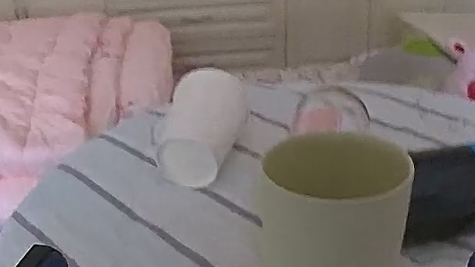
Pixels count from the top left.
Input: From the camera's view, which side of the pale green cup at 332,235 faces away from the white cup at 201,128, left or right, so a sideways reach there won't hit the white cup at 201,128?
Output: right
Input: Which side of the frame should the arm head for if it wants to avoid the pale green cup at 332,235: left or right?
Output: left
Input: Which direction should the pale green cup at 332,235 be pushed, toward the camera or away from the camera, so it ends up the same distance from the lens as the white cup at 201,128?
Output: away from the camera
